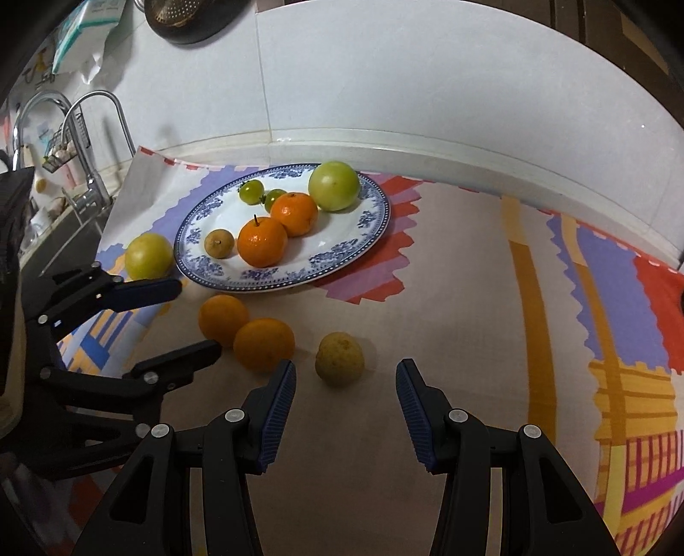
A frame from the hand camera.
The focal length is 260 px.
distant one of the surface at <299, 429>, the surface at <193, 172>: surface at <193, 172>
the surface at <364, 440> camera distance (cm): 12.1
3D distance between the surface at <345, 394> and the surface at <299, 429> (cm): 3.2
depth order the surface at <345, 394> vs the surface at <147, 329> - farther: surface at <147, 329>
distance the surface at <177, 172> to the surface at <147, 329> (cm): 31.7
distance from camera to the surface at <403, 180> (cm): 28.2
